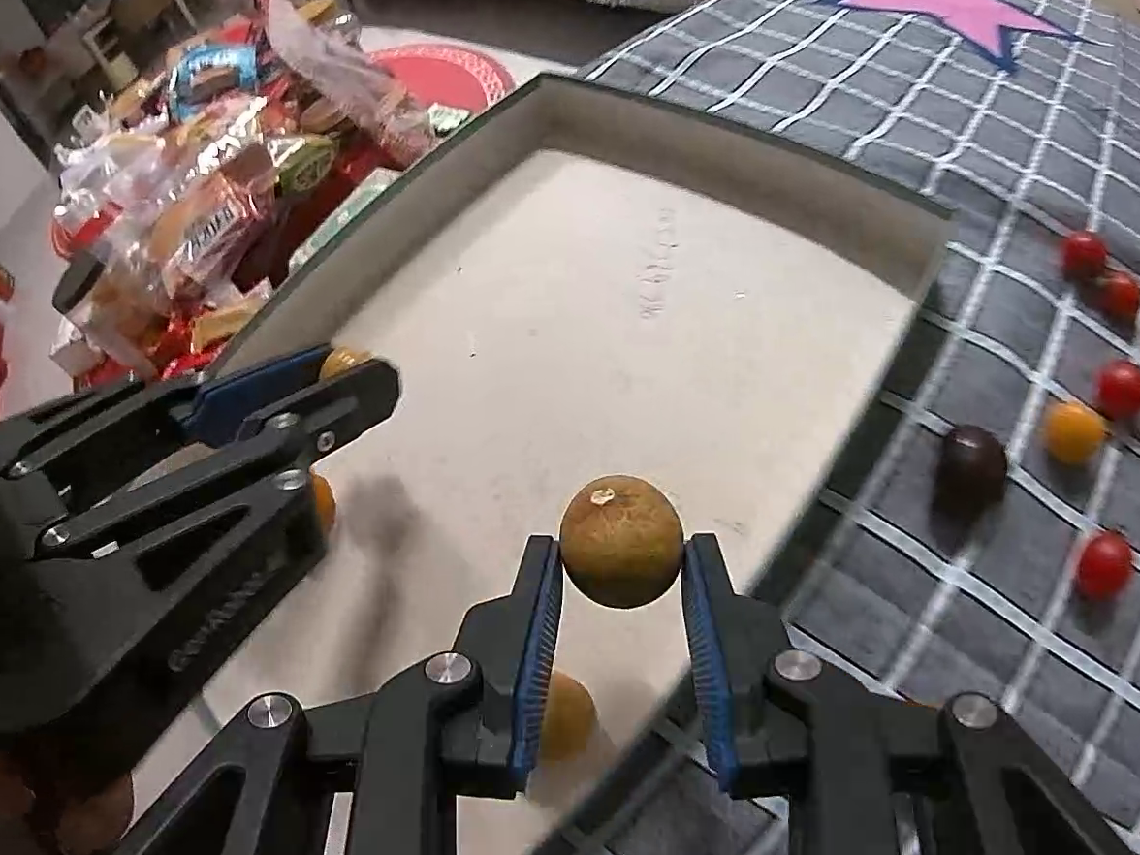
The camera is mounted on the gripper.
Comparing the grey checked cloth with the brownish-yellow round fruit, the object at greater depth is the grey checked cloth.
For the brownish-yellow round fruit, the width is 25 millimeters.
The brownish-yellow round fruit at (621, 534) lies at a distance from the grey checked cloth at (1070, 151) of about 323 millimeters.
